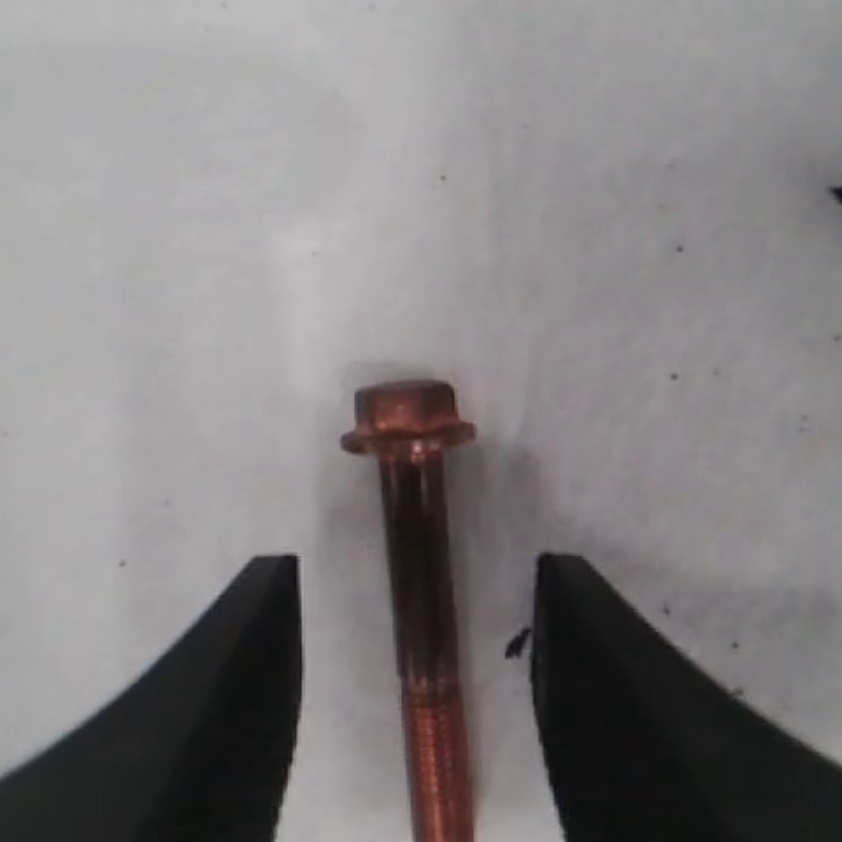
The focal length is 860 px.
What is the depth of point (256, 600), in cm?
10.0
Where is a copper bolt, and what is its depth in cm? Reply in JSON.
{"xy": [409, 421], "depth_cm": 12.8}
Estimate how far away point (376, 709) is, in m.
0.142
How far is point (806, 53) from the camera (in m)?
0.130
